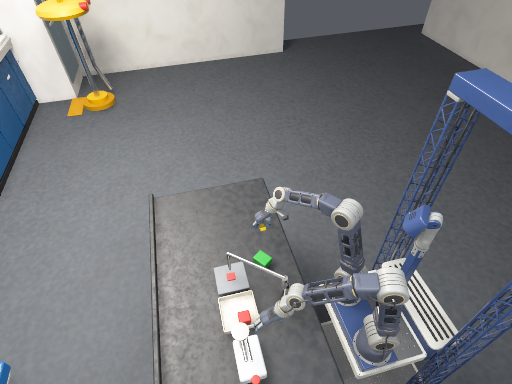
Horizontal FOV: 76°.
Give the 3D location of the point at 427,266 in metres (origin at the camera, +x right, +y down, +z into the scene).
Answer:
(1.454, 0.632, 2.784)

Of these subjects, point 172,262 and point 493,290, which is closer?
point 172,262

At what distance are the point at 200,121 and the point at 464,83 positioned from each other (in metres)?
3.731

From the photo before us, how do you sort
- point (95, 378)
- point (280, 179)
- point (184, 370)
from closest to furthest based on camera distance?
1. point (184, 370)
2. point (95, 378)
3. point (280, 179)

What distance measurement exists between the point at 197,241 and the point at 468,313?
2.125 m

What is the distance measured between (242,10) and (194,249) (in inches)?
187.62

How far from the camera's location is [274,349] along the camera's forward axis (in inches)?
59.94

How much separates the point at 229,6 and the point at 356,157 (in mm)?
3360

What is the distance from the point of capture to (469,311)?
250.1 centimetres

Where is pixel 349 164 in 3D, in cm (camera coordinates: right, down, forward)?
(106.5, -31.3, 373.9)

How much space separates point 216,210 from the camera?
2.141 m

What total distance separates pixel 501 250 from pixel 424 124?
196.6cm

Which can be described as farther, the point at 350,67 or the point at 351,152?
the point at 350,67

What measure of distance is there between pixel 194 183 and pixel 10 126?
2398mm

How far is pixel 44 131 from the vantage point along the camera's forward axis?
4.332 metres

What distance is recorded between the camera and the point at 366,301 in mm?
1577

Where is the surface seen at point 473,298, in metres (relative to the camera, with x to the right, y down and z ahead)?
(1.705, 0.835, 2.574)

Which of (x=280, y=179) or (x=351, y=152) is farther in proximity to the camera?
(x=351, y=152)

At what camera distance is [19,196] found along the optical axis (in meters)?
3.479

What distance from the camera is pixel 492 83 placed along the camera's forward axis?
0.993 meters

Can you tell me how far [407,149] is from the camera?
3911mm

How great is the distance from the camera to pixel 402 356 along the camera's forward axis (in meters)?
1.436

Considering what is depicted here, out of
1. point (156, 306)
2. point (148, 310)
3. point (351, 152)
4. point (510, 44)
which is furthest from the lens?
point (510, 44)
